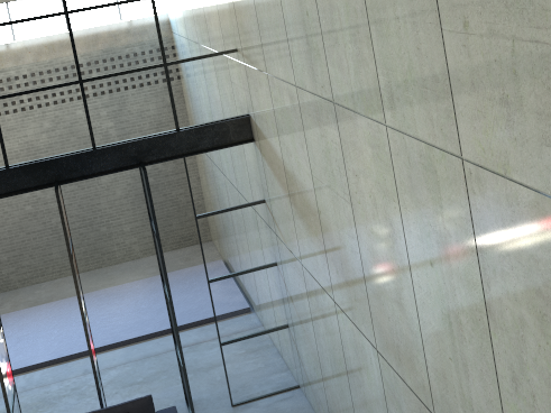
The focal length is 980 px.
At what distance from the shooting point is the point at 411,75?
634cm

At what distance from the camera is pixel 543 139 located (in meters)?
4.70

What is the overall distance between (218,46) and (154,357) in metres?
5.59

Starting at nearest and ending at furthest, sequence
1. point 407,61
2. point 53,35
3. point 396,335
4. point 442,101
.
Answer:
point 442,101 → point 407,61 → point 396,335 → point 53,35

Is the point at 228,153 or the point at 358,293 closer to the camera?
the point at 358,293

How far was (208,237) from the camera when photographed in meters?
13.3

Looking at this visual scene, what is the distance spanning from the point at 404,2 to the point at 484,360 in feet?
7.55

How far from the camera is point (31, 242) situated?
68.0ft

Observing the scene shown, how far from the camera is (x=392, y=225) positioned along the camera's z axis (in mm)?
7630

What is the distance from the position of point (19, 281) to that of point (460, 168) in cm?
1633

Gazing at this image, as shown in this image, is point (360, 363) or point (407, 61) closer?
point (407, 61)

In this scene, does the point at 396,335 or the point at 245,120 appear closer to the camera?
the point at 396,335

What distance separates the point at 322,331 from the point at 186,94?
11.7 feet

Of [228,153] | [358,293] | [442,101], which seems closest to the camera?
[442,101]

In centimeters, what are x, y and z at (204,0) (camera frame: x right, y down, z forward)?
(-92, -266, 1259)

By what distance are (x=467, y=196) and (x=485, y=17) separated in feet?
4.25

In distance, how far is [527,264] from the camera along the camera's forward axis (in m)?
5.27

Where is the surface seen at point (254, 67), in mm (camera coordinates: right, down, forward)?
(-264, -1684, 11949)

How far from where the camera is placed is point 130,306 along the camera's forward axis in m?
18.2

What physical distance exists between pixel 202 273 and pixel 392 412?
1050cm

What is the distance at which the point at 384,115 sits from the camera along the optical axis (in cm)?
715

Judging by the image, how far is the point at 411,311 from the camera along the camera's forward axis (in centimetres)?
769

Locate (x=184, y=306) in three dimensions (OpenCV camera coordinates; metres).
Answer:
(-1.57, 1.71, 17.69)
